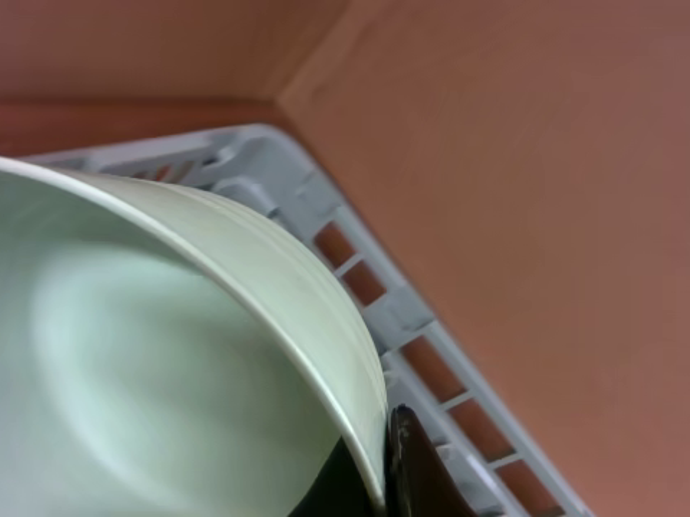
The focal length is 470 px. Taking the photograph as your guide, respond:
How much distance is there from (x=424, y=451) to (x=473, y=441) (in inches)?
11.72

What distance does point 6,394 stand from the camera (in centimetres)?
13.8

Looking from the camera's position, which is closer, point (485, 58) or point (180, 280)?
point (180, 280)

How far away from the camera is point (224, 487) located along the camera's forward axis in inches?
6.01

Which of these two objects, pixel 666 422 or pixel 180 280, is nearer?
pixel 180 280

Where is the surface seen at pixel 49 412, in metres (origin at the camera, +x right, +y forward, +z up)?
(-0.087, 0.145, -0.046)

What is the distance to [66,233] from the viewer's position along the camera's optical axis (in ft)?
0.414

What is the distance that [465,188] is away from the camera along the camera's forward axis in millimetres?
381

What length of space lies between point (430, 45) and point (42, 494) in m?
0.353

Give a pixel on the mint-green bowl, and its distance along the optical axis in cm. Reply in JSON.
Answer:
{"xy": [114, 358], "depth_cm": 14.9}

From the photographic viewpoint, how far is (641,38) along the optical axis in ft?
0.954

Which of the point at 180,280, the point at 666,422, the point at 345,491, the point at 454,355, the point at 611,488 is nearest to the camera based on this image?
the point at 345,491

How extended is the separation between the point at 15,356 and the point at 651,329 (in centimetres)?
39.6

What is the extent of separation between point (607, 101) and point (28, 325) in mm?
349

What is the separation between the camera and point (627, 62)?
29.9 centimetres

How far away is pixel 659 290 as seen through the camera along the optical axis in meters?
0.335

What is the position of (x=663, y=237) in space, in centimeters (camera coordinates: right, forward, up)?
(23.4, 32.2, 1.5)

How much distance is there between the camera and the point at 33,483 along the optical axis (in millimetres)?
139
